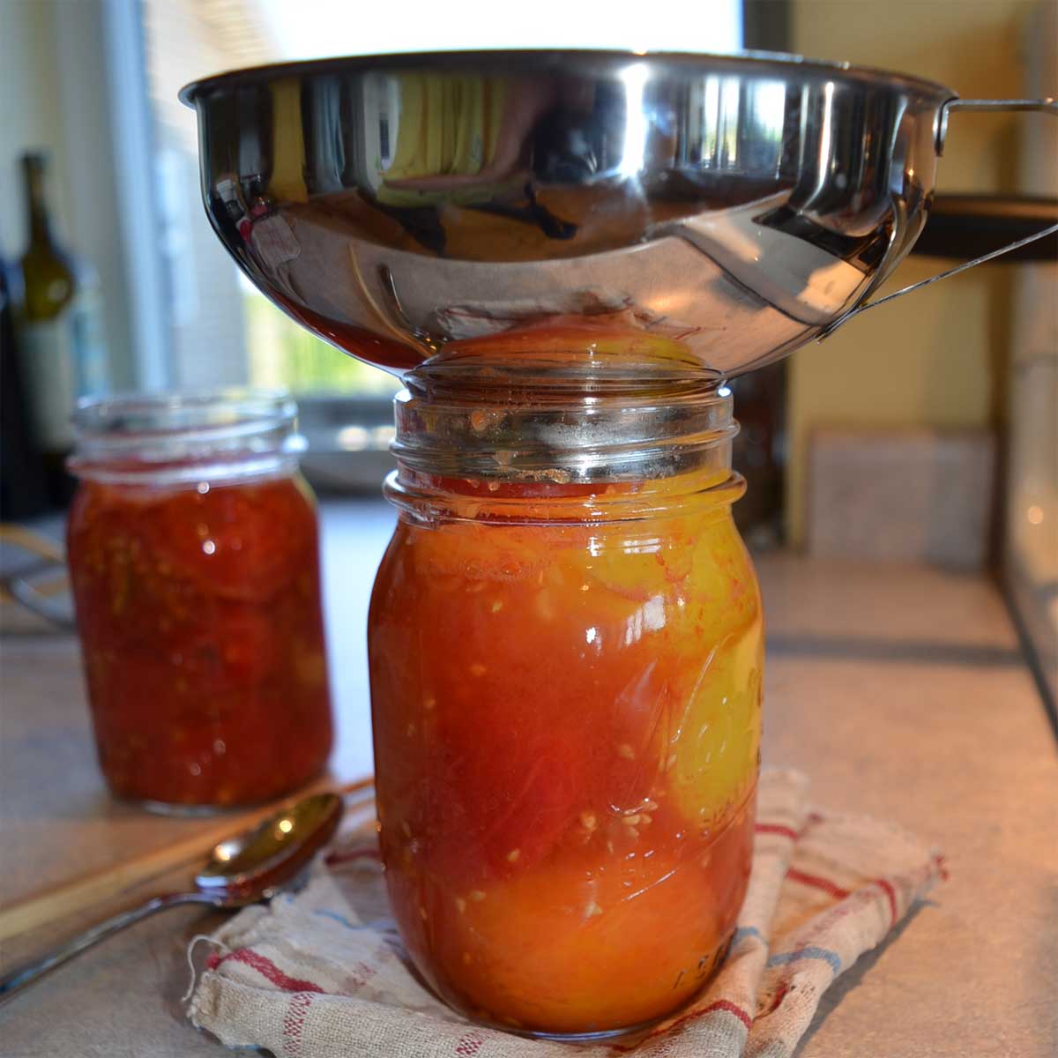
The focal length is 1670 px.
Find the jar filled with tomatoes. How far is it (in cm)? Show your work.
Position in the image: (565, 681)
Endpoints: (565, 332), (570, 1036)
Size in the image = sqrt((570 - 565)^2 + (1036 - 332)^2) = 704 px
Real size ≈ 18.8 cm
Distance from the camera = focal length * real size / size in the image = 1670 * 18.8 / 704 = 44.6 cm
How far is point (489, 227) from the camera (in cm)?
37.6
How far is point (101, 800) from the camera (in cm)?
62.4
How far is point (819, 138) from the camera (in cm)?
38.3
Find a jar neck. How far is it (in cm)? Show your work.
Position in the image: (559, 440)
Endpoints: (397, 437), (730, 440)
Size in the image = sqrt((730 - 397)^2 + (440 - 437)^2) = 333 px
Real size ≈ 8.7 cm
Distance from the camera = focal length * real size / size in the image = 1670 * 8.7 / 333 = 43.6 cm
